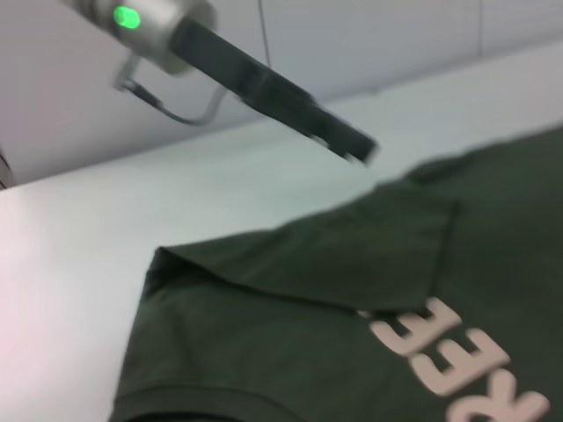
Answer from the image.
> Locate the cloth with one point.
(334, 265)
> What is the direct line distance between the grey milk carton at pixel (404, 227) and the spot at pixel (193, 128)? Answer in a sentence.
The camera can't see the grey milk carton from here.
